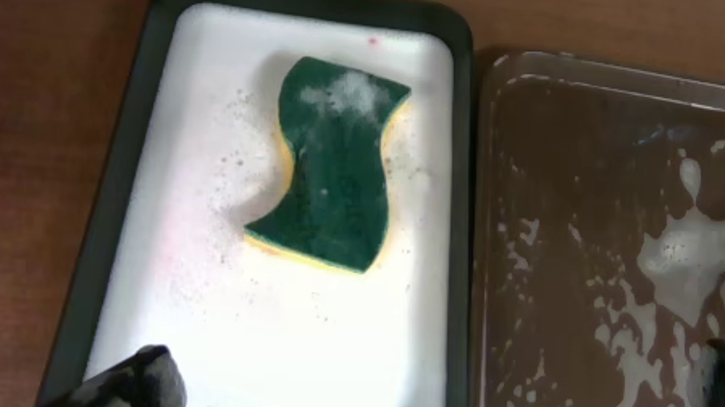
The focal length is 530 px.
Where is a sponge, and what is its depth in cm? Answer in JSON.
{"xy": [326, 225], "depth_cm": 27.7}
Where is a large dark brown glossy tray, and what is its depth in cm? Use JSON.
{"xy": [591, 126], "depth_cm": 37.2}
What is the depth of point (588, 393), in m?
0.305
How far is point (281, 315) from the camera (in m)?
0.280
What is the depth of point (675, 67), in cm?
41.5
